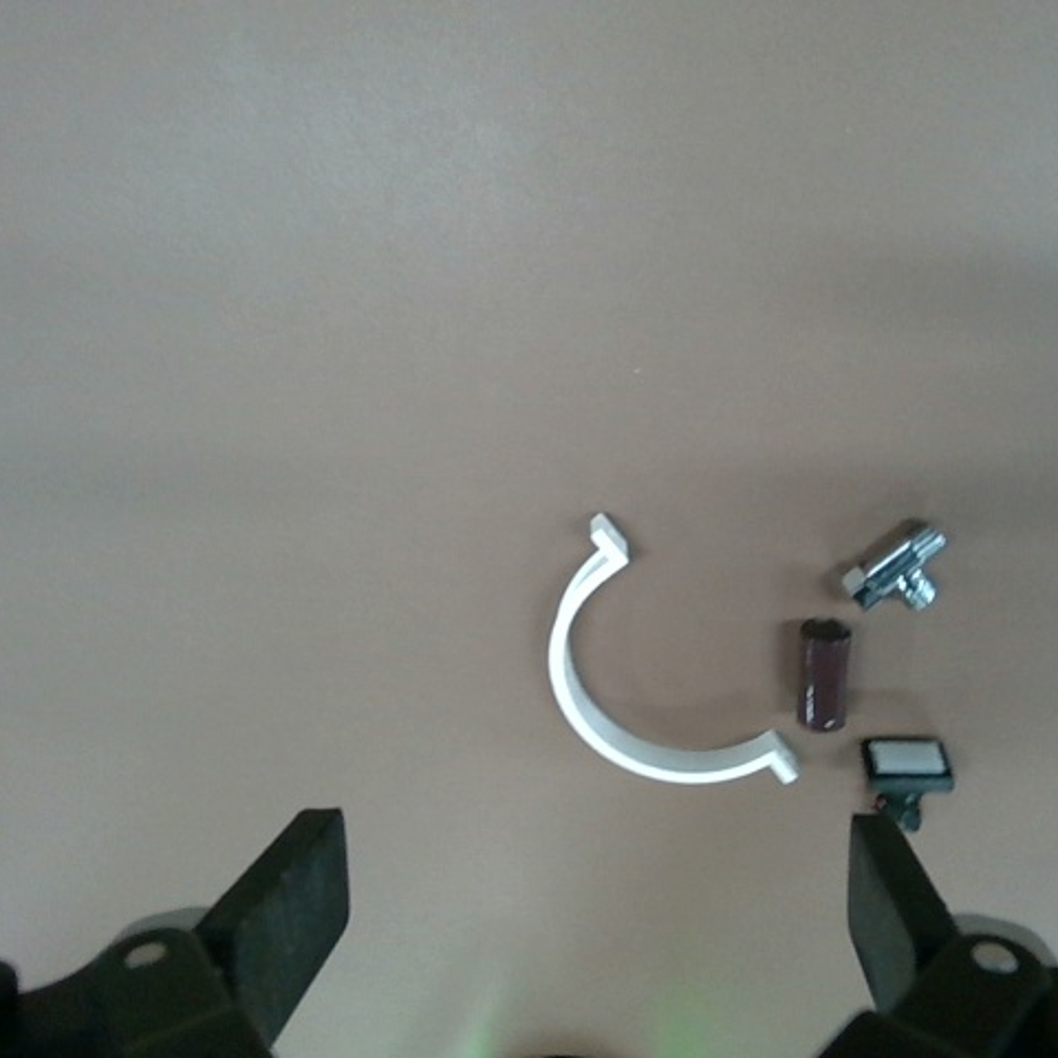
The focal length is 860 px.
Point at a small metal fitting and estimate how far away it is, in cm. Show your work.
Pixel: (891, 571)
Edge pixels: (865, 609), (942, 536)
Size in pixels = √((942 − 865)² + (609 − 536)²) = 106 px
Real size ≈ 5.8 cm
Distance = focal length × real size / size in pixels = 860 × 5.8 / 106 = 47.1 cm
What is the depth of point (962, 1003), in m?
0.096
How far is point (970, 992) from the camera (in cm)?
9.9
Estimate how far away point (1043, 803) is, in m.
0.543
